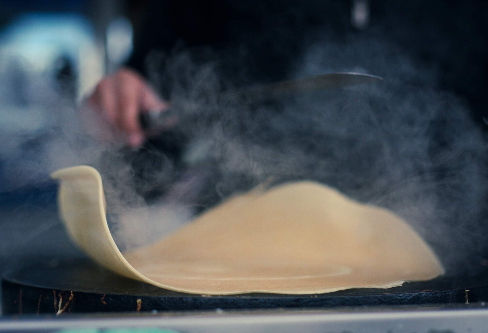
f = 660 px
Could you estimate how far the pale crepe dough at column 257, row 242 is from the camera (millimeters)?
About 563 millimeters.

